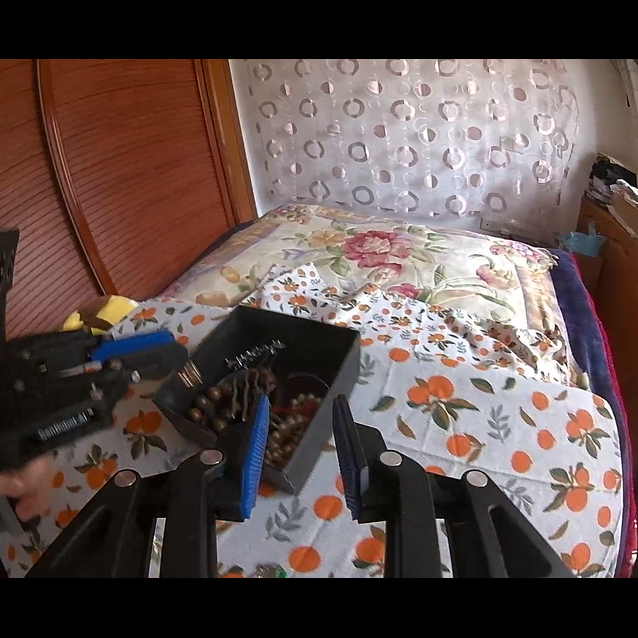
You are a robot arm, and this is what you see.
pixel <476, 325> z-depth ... 67 cm.
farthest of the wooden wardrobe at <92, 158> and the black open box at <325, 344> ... The wooden wardrobe.
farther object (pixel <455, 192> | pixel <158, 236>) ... Pixel <455, 192>.
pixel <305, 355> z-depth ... 26 cm.
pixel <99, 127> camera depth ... 55 cm.
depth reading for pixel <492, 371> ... 25 cm.
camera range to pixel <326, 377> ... 25 cm.
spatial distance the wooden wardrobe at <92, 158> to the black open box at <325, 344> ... 94 cm.
